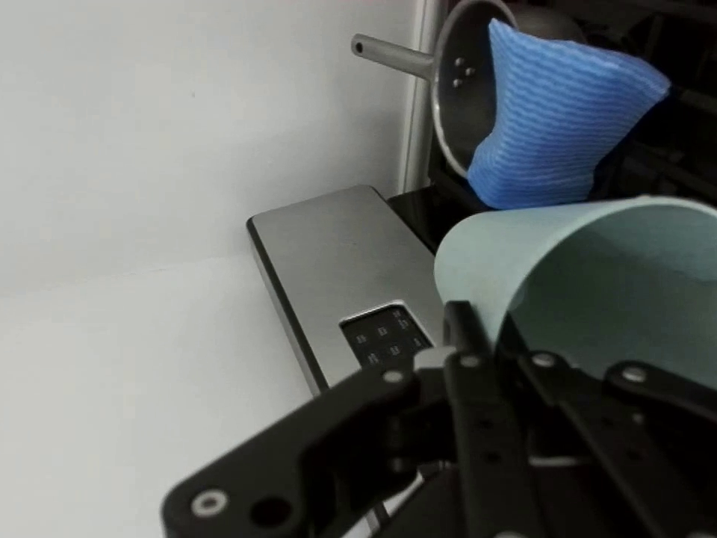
Q1. depth of the surface at (x=191, y=326)
(A) 39 cm
(B) 126 cm
(C) 70 cm
(D) 21 cm
A1. C

Q2. Compute the depth difference, the surface at (x=79, y=155) minus the surface at (x=480, y=255).
(A) 117 cm
(B) 51 cm
(C) 77 cm
(D) 176 cm
A2. B

Q3. Give me the range from the camera to the surface at (x=166, y=354).
(A) 66 cm
(B) 136 cm
(C) 32 cm
(D) 280 cm
A3. A

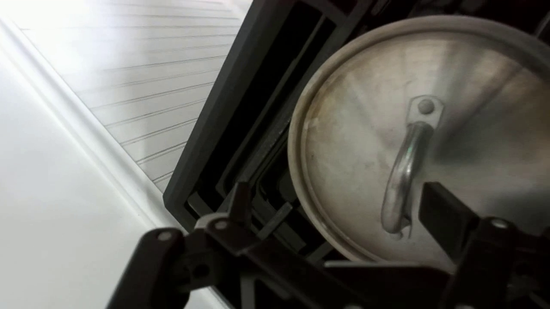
Q4. depth of the surface at (x=56, y=212)
(A) 23 cm
(B) 42 cm
(C) 78 cm
(D) 12 cm
A4. B

Q5. Give me the range from the camera to the surface at (x=136, y=212).
(A) 48 cm
(B) 30 cm
(C) 18 cm
A5. A

